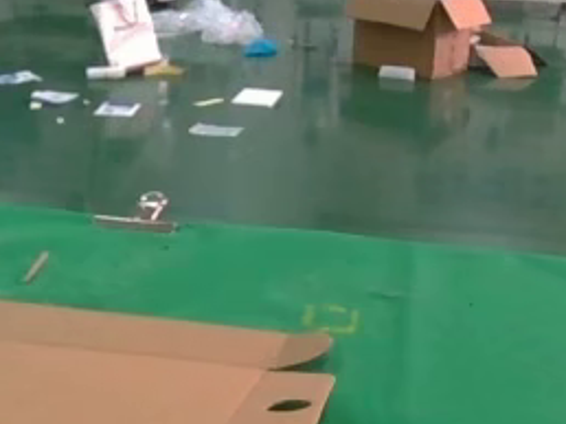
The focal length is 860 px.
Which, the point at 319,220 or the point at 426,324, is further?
the point at 319,220

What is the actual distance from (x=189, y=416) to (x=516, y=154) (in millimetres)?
2904

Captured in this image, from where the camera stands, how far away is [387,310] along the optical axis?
64.1cm

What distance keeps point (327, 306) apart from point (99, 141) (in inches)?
105.04

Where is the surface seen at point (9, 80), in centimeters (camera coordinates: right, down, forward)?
(-115.3, -55.8, 380.6)

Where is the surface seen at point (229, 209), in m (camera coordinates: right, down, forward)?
(-0.161, -0.005, 2.707)

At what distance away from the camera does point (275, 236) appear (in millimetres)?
763

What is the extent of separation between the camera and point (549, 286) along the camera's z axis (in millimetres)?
681

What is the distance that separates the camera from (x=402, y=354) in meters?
0.584

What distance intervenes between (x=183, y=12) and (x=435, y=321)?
4433mm

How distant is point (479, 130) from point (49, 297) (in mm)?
2990

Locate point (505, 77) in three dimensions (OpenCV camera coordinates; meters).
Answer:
(1.078, -0.646, 4.092)

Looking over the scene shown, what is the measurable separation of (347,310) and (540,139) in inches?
114.22

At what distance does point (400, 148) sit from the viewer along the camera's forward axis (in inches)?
127.86

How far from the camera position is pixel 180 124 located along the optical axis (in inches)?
134.07

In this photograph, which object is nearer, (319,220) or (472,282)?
(472,282)

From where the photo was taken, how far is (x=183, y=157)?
10.164ft

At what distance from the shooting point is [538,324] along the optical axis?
62.5cm

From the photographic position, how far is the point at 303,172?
299.9cm

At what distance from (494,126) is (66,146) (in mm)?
1670
